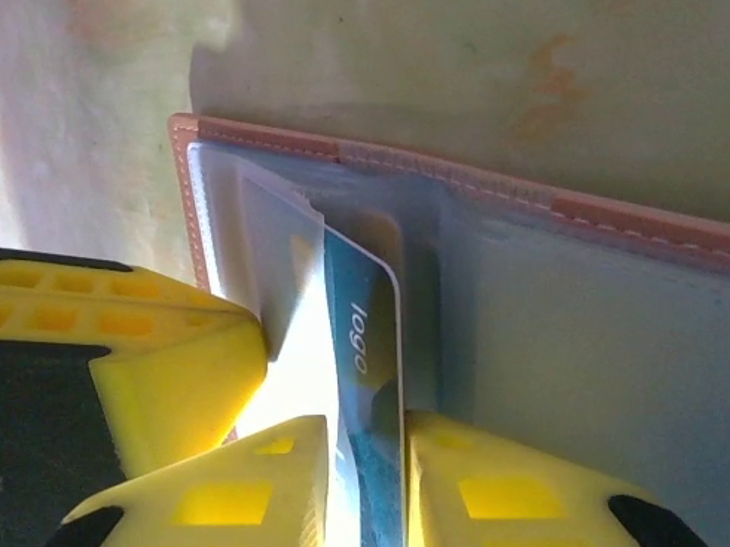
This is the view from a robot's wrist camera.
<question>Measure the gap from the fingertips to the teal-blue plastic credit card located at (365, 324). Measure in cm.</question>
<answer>About 1.9 cm.</answer>
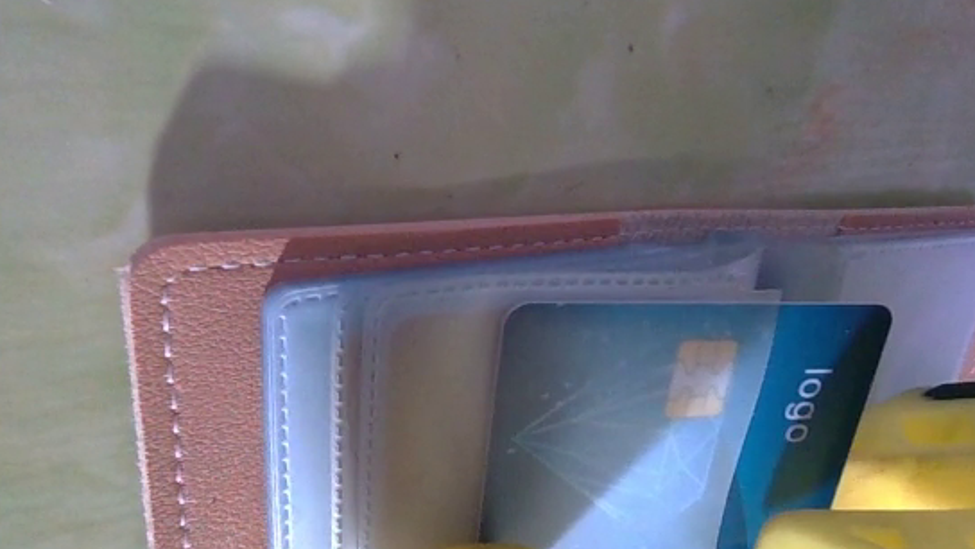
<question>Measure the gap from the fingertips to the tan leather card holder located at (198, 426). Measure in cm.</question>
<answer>About 4.1 cm.</answer>
